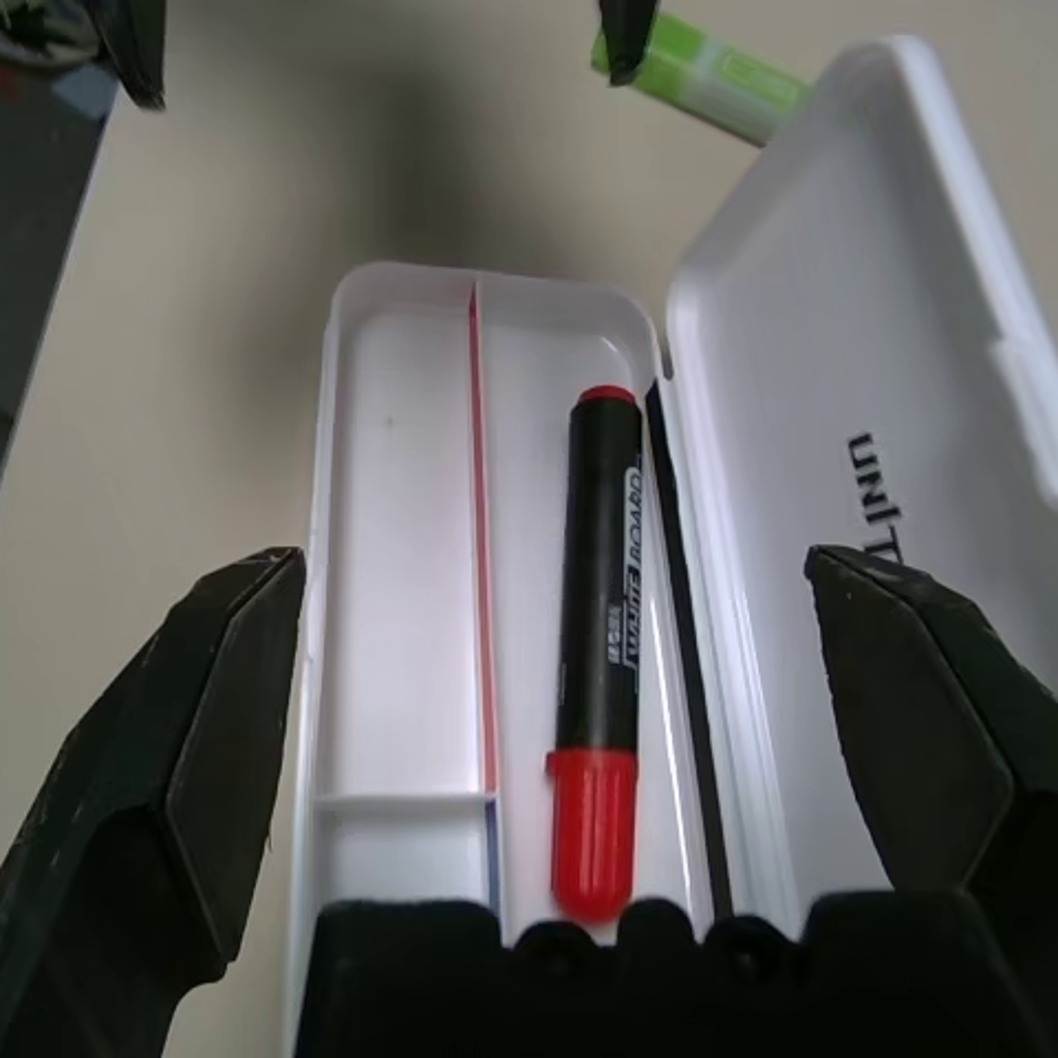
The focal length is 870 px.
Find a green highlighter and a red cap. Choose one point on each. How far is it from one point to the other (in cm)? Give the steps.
Green highlighter: pixel (702, 76), depth ≈ 28.8 cm
Red cap: pixel (594, 803), depth ≈ 17.2 cm
Offset in the image plane ≈ 21.1 cm
Depth offset = 28.8 − 17.2 = 11.6 cm
Distance = √(offset in the image plane² + depth offset²) = √(21.1² + 11.6²) = 24.1 cm
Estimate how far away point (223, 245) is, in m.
0.233
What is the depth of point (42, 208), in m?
1.140
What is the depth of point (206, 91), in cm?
25.5
